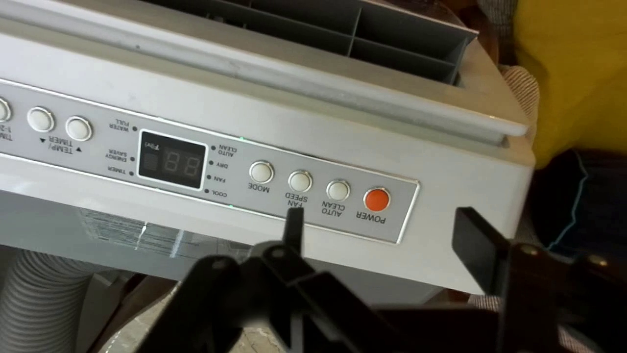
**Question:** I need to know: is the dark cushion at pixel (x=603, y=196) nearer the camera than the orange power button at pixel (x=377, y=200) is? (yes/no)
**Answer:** no

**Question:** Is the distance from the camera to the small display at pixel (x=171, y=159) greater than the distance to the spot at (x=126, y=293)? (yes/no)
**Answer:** no

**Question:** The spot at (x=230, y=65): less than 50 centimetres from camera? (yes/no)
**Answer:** yes

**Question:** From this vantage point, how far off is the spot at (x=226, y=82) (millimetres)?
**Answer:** 219

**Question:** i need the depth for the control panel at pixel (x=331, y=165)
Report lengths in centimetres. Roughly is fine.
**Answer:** 23

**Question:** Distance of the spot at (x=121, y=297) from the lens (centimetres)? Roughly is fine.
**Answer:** 115

